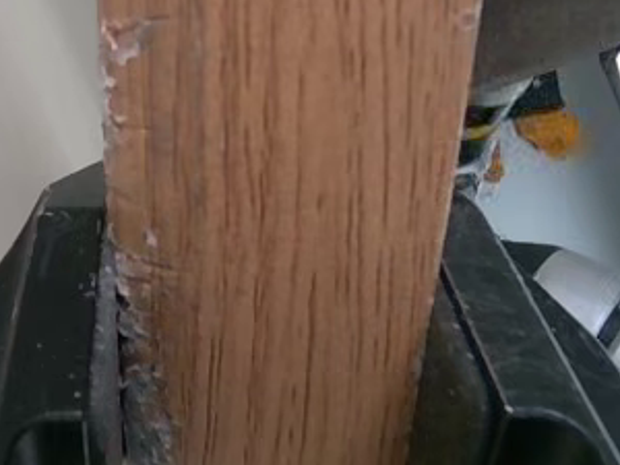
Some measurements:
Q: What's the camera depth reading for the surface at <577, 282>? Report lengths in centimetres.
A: about 39.8 centimeters
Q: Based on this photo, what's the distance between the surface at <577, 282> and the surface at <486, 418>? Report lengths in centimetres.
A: about 34.9 centimeters
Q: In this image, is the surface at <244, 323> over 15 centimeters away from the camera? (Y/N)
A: N
